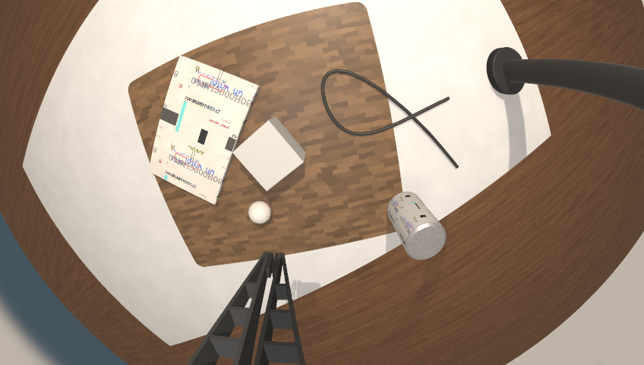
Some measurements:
Prompt: Find the distance between the book @ x=200, y=127 and the camera.
Response: About 38.5 centimeters

Prompt: Tell me if the can @ x=416, y=226 is further right than the fingers. Answer yes or no.
Response: Yes

Prompt: What distance along the pointing axis separates the jaws from the can @ x=416, y=226?
Response: About 18.1 centimeters

Prompt: The book @ x=200, y=127 on the left side of the tool? Answer yes or no.
Response: Yes

